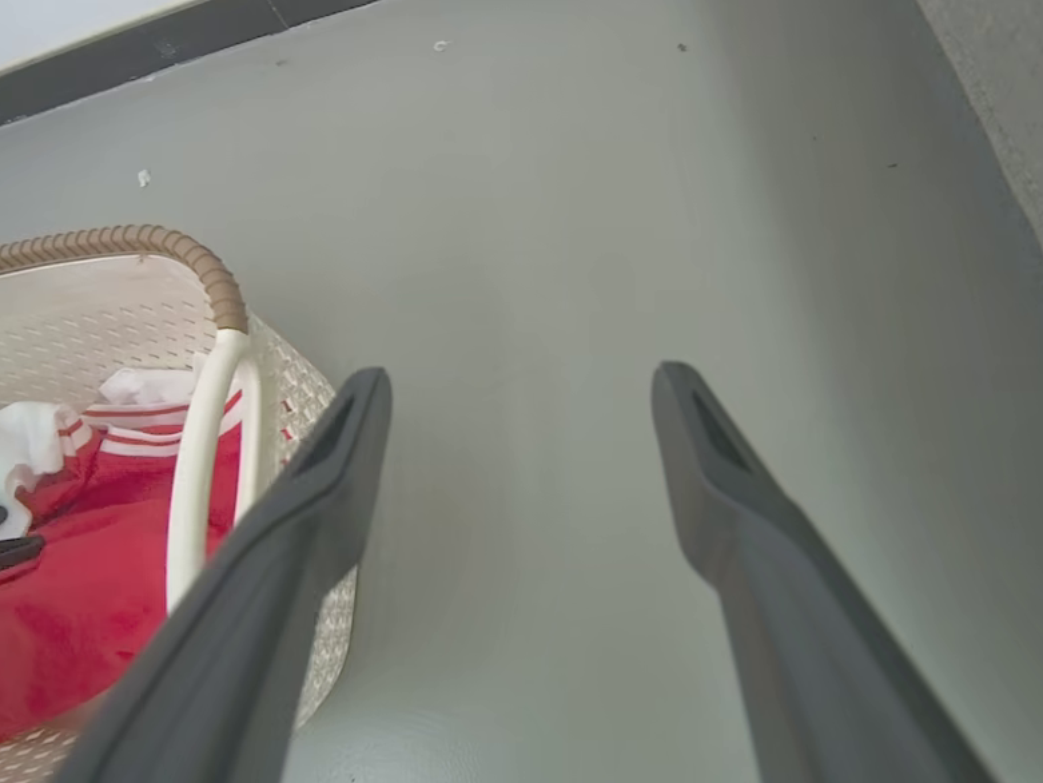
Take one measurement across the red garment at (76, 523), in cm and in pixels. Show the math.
Real size ≈ 15.0 cm
Endpoints: (57, 715), (88, 411)
Size in the image = √((88 − 57)² + (715 − 411)²) = 306 px
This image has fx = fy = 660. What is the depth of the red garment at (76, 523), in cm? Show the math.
Depth = focal length × real size / size in the image = 660 × 15.0 / 306 = 32.4 cm
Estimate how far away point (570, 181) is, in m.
0.396
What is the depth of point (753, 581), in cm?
7.0
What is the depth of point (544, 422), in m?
0.349
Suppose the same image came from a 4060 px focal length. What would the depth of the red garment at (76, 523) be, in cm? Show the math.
Depth = focal length × real size / size in the image = 4060 × 15.0 / 306 = 199.0 cm
